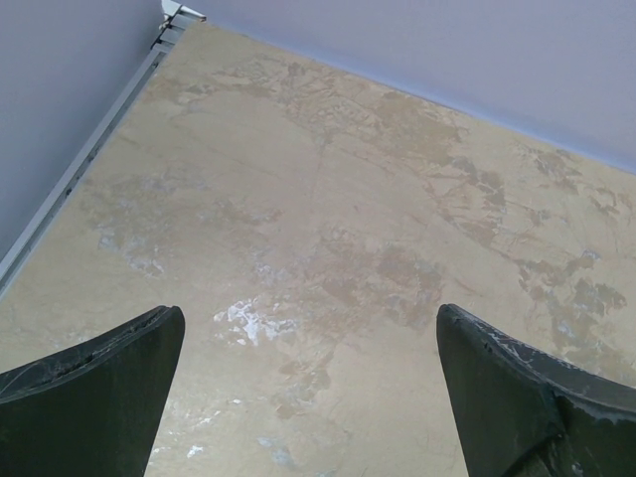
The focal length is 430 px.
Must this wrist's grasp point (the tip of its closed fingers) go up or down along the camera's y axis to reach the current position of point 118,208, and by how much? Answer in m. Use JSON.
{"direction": "up", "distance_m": 0.057}

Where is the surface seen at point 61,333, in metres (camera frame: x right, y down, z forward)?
(-0.232, 0.086, 0.389)

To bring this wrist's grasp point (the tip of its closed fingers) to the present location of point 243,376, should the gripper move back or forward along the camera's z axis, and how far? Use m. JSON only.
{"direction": "forward", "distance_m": 0.243}

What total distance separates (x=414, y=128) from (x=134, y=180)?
0.331 meters

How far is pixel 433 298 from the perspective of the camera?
1.445ft

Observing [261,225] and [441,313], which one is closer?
[441,313]

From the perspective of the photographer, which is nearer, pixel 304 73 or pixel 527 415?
pixel 527 415

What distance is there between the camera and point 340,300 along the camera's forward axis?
42.9cm

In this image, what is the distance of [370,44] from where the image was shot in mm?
523

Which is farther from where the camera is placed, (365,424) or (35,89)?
(35,89)

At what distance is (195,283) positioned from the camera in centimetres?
42.1

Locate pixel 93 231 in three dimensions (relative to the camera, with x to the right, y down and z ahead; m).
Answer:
(-0.223, -0.007, 0.431)

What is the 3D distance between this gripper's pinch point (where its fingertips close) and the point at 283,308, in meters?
0.277

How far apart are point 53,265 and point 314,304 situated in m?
0.253

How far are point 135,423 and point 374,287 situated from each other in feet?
1.125

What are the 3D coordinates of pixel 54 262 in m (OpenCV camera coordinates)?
(-0.253, 0.023, 0.414)

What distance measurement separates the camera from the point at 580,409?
0.063 meters

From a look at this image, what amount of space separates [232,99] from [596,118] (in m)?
0.441

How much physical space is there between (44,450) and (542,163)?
0.577m

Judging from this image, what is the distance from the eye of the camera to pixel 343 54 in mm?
546

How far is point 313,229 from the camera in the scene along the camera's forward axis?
45.8 centimetres

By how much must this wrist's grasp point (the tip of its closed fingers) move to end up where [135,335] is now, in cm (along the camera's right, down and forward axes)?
(-4.4, -0.1, -3.5)

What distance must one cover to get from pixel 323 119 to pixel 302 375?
0.297 m

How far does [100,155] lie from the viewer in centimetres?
46.5

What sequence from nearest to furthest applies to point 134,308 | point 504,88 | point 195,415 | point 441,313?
point 441,313 → point 195,415 → point 134,308 → point 504,88

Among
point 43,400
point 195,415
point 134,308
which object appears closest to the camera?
point 43,400

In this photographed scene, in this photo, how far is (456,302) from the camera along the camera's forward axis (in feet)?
1.449
